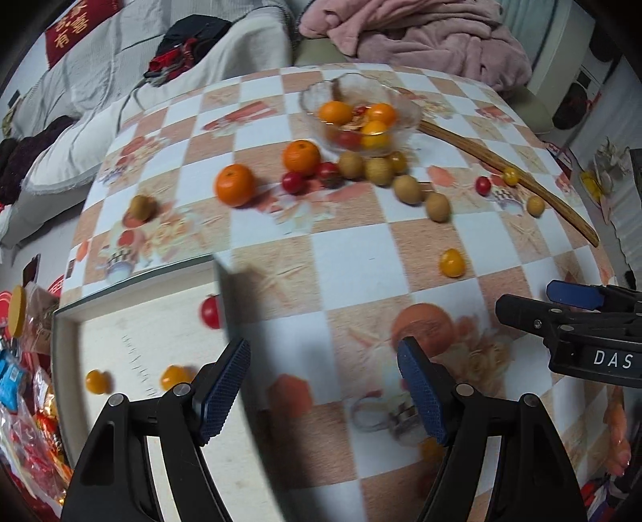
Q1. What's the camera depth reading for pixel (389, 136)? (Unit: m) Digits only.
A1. 0.192

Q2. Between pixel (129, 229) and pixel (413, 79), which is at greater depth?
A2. pixel (413, 79)

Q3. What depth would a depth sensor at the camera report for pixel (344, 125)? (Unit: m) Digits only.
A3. 0.231

